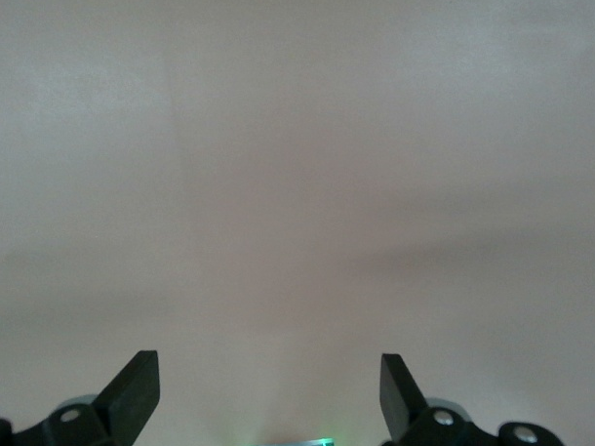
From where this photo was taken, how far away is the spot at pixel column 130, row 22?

48.2 centimeters

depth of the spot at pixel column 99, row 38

48.5 centimeters

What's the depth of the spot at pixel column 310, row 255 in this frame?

56.7 centimeters

